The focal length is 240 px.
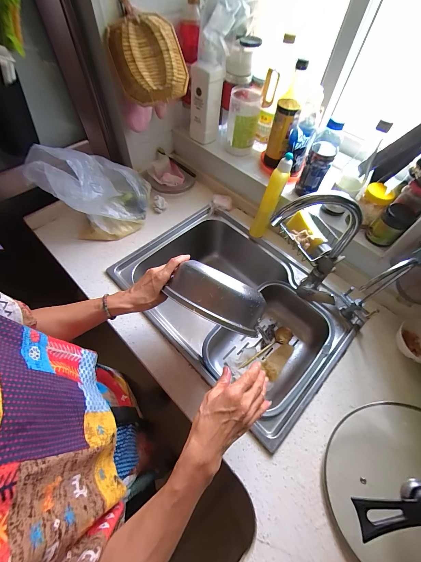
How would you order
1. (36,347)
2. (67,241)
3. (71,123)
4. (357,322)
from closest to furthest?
(36,347), (357,322), (67,241), (71,123)

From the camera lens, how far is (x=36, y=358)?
0.940 feet

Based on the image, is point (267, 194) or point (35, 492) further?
point (267, 194)

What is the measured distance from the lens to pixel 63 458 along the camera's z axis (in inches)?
10.10

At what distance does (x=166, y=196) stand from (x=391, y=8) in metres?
0.786

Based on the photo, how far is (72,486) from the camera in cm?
27.3

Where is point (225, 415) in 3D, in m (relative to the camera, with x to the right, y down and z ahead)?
(0.020, 0.181, 0.322)

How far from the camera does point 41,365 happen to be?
0.286 meters

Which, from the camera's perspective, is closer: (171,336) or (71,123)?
(171,336)

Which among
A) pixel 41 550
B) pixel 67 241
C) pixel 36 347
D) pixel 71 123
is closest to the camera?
pixel 41 550

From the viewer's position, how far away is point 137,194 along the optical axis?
2.491 ft

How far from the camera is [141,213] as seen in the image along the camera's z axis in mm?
783

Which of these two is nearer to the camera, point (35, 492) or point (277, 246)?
point (35, 492)

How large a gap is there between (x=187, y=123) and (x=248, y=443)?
101.0cm

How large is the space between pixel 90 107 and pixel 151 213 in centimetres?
40.5

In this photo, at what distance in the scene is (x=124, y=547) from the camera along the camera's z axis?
0.278 metres

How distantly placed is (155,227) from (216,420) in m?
0.640

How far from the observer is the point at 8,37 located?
1.495ft

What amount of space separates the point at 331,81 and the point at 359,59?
9.6 centimetres

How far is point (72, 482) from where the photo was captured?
27.5cm

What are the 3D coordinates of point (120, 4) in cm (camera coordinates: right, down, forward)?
(-21.6, -66.3, 57.5)

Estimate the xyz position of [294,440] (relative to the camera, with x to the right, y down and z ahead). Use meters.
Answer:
(0.177, 0.338, 0.508)

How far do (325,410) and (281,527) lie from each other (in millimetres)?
230
